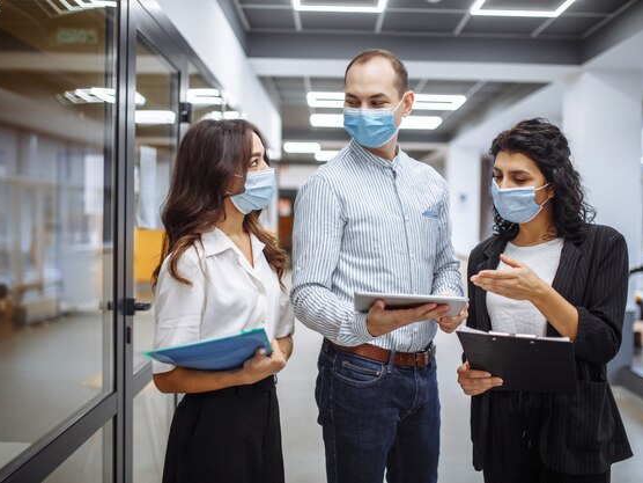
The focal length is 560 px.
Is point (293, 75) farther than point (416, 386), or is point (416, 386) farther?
point (293, 75)

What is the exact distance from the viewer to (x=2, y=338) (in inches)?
272

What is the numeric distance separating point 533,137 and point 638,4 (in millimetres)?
3484

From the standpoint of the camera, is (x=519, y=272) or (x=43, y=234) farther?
(x=43, y=234)

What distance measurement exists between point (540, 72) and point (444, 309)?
499cm

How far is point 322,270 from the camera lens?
1.45 m

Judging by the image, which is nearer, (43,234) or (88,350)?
(88,350)

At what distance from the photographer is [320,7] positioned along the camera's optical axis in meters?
4.70

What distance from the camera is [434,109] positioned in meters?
8.93

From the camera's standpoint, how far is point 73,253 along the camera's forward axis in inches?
324

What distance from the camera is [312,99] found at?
325 inches

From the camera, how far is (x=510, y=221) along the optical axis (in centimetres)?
169

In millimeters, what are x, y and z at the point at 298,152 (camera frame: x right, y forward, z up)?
(-554, 13973, 2206)

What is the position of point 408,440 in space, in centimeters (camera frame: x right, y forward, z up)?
(25, 161, -57)

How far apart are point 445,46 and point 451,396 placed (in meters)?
3.22

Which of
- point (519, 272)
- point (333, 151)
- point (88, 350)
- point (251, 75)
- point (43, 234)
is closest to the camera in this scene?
point (519, 272)

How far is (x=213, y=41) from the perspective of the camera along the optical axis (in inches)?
151

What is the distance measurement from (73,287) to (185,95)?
19.5 feet

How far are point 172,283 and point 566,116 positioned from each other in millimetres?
5384

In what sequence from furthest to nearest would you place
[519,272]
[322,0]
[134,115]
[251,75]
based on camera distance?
[251,75] > [322,0] > [134,115] > [519,272]

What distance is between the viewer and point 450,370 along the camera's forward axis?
17.8 feet

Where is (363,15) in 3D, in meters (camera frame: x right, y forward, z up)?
(0.37, 4.89, 1.96)

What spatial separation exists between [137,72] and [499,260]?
179 cm
